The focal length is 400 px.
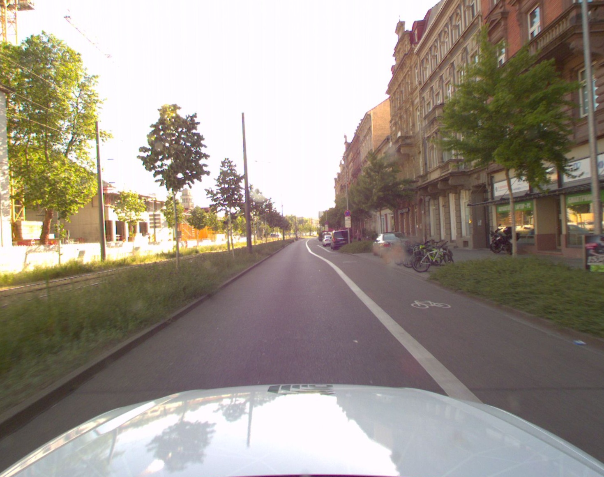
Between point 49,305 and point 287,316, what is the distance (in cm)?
394

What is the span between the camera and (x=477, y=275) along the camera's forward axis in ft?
32.2

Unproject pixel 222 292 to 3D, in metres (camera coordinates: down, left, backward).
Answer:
(1.35, 2.04, -10.15)

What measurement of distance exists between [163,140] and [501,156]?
30.9ft

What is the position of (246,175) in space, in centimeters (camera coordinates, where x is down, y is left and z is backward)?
(-420, 374, -2665)

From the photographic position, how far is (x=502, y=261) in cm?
1061

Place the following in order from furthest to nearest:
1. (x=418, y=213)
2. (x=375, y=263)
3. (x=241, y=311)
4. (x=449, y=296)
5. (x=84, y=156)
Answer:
(x=84, y=156) > (x=418, y=213) > (x=375, y=263) > (x=449, y=296) > (x=241, y=311)

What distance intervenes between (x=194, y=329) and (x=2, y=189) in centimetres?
3570

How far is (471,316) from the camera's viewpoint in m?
7.30

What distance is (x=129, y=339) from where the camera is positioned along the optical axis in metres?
5.76

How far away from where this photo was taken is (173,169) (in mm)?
10872

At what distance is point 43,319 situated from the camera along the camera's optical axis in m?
5.83

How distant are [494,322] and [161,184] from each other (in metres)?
9.76

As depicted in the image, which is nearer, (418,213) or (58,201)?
(58,201)

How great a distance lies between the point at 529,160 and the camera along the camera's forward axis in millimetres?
10895

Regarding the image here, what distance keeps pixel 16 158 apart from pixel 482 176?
138 feet

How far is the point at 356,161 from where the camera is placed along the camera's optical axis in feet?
251

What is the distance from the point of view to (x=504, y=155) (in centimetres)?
1107

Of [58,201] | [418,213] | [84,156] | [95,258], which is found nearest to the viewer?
[58,201]

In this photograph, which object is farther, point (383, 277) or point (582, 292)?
point (383, 277)

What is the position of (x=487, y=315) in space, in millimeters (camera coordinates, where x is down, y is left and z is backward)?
(1401, -3412, -7425)

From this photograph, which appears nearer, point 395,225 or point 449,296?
point 449,296

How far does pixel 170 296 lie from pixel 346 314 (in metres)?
3.54
